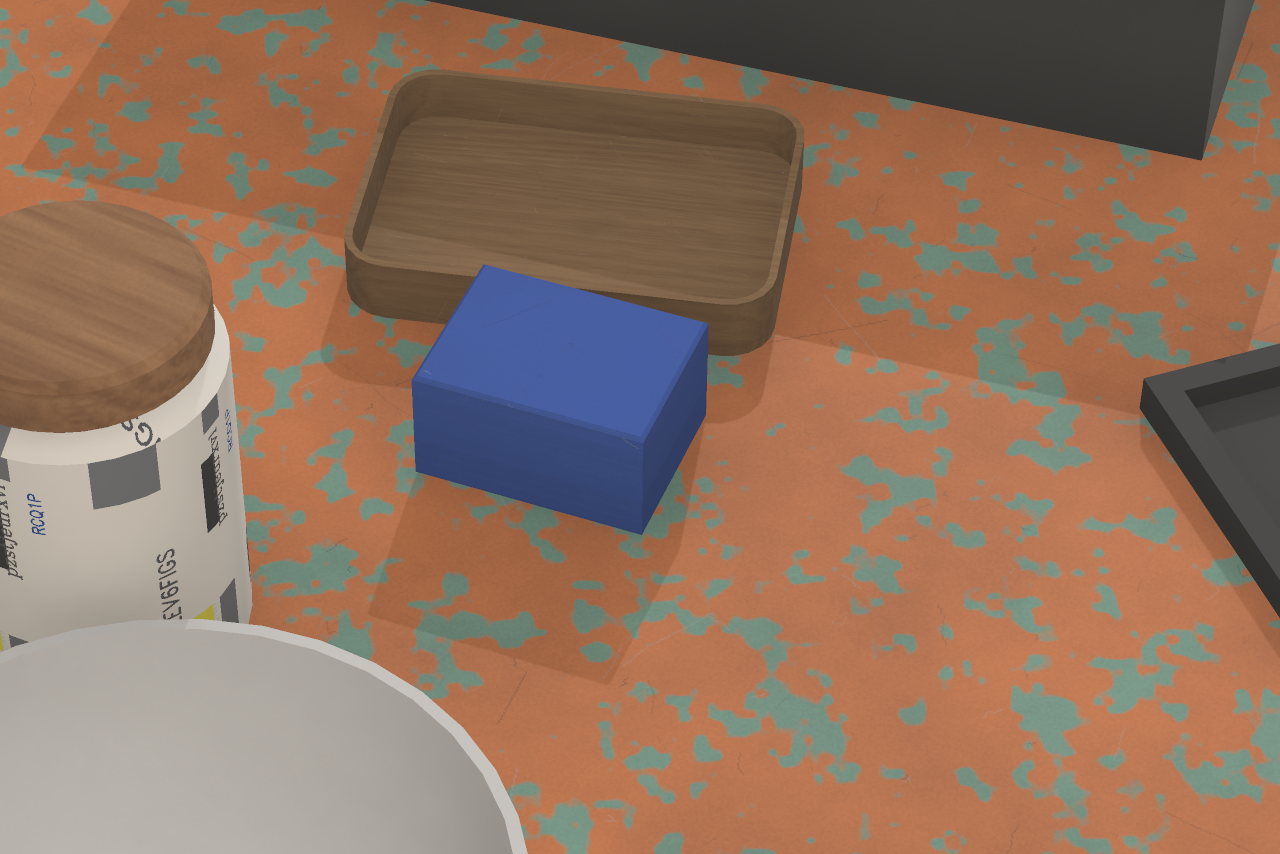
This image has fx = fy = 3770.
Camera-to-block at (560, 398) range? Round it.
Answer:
35 inches.
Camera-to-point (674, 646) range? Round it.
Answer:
35 inches.
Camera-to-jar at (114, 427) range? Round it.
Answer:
32 inches.
